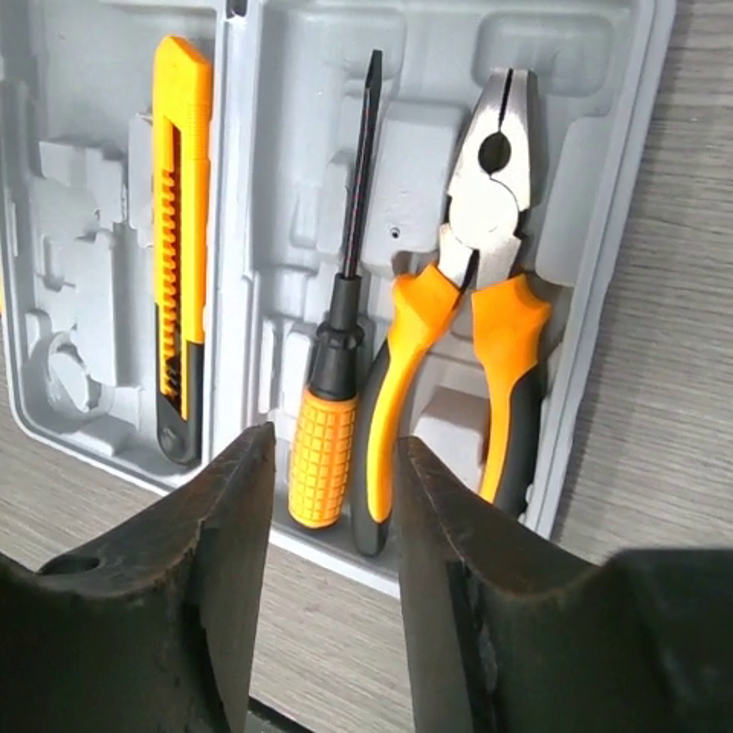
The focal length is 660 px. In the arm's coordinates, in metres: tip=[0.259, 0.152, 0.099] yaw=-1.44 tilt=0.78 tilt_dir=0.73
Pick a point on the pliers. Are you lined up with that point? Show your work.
Pliers: pixel (490, 171)
Going straight down, the gripper lands at: (453, 365)
Gap right in the image ~ 0.012 m
Gap up in the image ~ 0.061 m
Image right, in the arm's axes = (cos(yaw), sin(yaw)) = (cos(-1.44), sin(-1.44)) = (0.130, -0.991)
Image up, in the arm's axes = (-sin(yaw), cos(yaw)) = (0.991, 0.130)
Move = gap right * image right + gap up * image up = 0.012 * (0.130, -0.991) + 0.061 * (0.991, 0.130) = (0.062, -0.004) m
Target = tip + move = (0.259, 0.152) + (0.062, -0.004) = (0.321, 0.148) m
Length of the move = sqrt(0.062**2 + (-0.004)**2) = 0.062 m
Lined up (within 0.02 m)? 0.062 >= 0.02, so no
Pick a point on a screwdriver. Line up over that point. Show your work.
Screwdriver: pixel (329, 405)
Going straight down, the gripper lands at: (453, 365)
Gap right in the image ~ -0.038 m
Gap up in the image ~ -0.015 m
Image right, in the arm's axes = (cos(yaw), sin(yaw)) = (cos(-1.44), sin(-1.44)) = (0.130, -0.991)
Image up, in the arm's axes = (-sin(yaw), cos(yaw)) = (0.991, 0.130)
Move = gap right * image right + gap up * image up = -0.038 * (0.130, -0.991) + (-0.015) * (0.991, 0.130) = (-0.020, 0.036) m
Target = tip + move = (0.259, 0.152) + (-0.020, 0.036) = (0.239, 0.188) m
Length of the move = sqrt((-0.020)**2 + 0.036**2) = 0.041 m
Lined up already (within 0.02 m)? 0.041 >= 0.02, so no
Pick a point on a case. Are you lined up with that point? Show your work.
Case: pixel (46, 214)
Going straight down, the gripper lands at: (453, 365)
Gap right in the image ~ -0.186 m
Gap up in the image ~ 0.046 m
Image right, in the arm's axes = (cos(yaw), sin(yaw)) = (cos(-1.44), sin(-1.44)) = (0.130, -0.991)
Image up, in the arm's axes = (-sin(yaw), cos(yaw)) = (0.991, 0.130)
Move = gap right * image right + gap up * image up = -0.186 * (0.130, -0.991) + 0.046 * (0.991, 0.130) = (0.021, 0.190) m
Target = tip + move = (0.259, 0.152) + (0.021, 0.190) = (0.280, 0.342) m
Length of the move = sqrt(0.021**2 + 0.190**2) = 0.191 m
Lined up (within 0.02 m)? 0.191 >= 0.02, so no
